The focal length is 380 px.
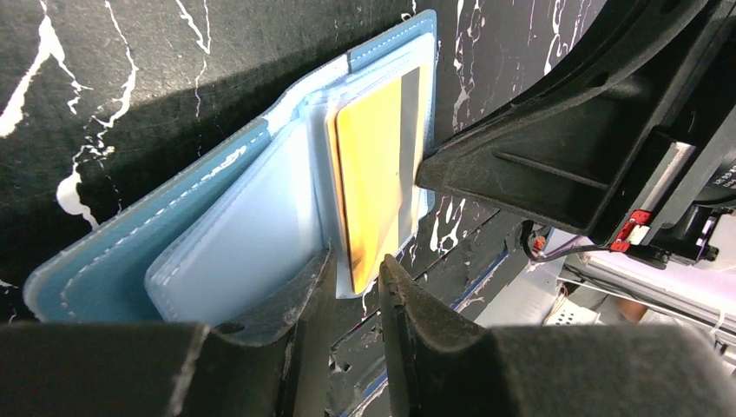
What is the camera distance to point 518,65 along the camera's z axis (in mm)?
247

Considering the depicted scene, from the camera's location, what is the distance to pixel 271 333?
0.229 feet

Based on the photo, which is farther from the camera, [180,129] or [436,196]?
[436,196]

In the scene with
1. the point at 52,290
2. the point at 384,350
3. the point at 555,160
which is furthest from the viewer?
the point at 384,350

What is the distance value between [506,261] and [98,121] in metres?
0.381

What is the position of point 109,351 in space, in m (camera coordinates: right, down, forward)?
(-0.022, 0.012, 0.032)

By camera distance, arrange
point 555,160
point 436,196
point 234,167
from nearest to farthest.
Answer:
1. point 234,167
2. point 555,160
3. point 436,196

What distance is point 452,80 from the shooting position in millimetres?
190

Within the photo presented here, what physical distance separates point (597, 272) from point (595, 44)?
0.682 m

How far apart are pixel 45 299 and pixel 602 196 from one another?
7.46 inches

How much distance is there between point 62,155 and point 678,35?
194mm

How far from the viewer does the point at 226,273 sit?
106 mm

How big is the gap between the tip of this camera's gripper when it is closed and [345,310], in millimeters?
52

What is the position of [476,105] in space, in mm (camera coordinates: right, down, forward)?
(68, -63, 220)

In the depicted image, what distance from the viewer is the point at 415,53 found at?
14.2cm

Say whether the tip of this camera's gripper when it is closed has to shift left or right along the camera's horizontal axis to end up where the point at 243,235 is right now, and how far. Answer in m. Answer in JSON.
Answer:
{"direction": "left", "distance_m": 0.032}

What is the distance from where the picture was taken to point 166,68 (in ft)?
0.294

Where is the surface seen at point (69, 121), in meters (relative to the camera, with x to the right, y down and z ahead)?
(-0.063, -0.019, 0.079)

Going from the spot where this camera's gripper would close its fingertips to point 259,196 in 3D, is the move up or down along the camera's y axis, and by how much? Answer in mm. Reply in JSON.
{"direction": "up", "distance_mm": 22}

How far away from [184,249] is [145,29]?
5.2 centimetres

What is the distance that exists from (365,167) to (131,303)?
0.082 m

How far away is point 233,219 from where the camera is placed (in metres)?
0.103

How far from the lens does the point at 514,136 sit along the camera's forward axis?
15.9 cm

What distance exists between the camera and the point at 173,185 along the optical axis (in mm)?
93

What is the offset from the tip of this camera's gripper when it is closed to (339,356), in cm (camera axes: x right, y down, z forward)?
(-0.9, 6.1, 5.6)

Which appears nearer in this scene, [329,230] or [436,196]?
[329,230]
